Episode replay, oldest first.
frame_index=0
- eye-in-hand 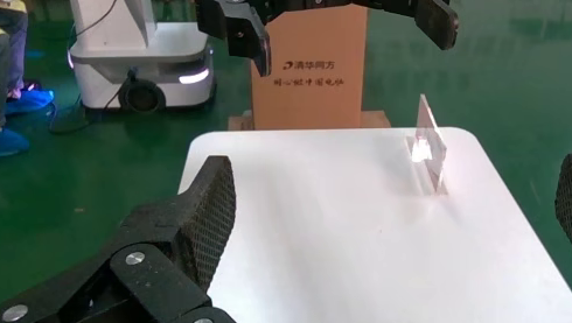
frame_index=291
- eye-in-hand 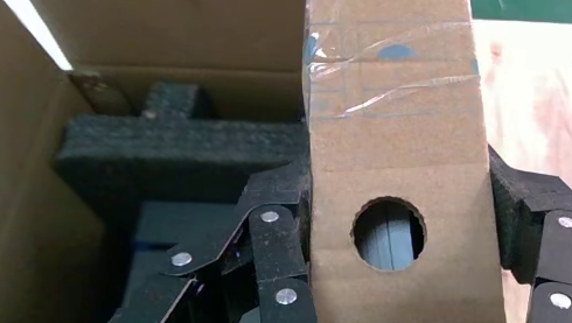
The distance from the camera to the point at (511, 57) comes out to 133.9cm.
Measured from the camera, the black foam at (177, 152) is 43.6cm away.
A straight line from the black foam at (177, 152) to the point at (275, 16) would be 13.6cm long.
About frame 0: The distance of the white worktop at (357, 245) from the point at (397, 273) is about 7.4cm.
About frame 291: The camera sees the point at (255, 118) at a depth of 50.6cm.
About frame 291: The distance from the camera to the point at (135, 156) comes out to 43.6cm.
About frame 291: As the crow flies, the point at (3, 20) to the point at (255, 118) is 21.3cm.
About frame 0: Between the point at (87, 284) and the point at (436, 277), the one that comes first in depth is the point at (87, 284).
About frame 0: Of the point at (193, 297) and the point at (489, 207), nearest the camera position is the point at (193, 297).
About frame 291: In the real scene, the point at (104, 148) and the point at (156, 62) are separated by 8.6cm, point to point.
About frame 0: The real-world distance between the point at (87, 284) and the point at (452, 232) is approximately 66.3cm.
